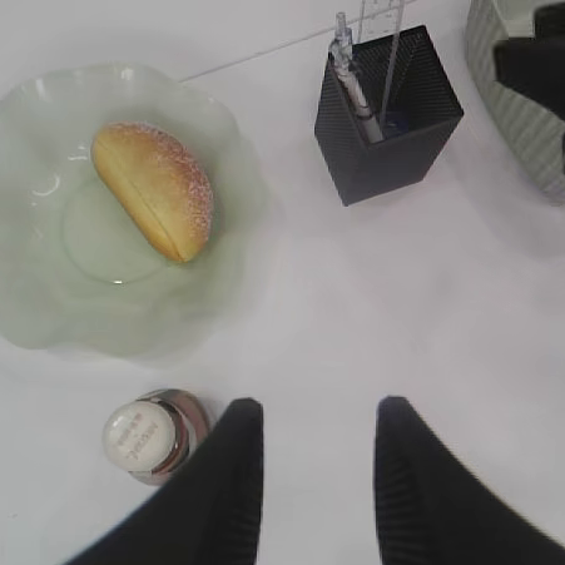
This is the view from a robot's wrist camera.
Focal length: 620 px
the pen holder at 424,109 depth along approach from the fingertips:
0.372 metres.
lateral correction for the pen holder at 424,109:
Right.
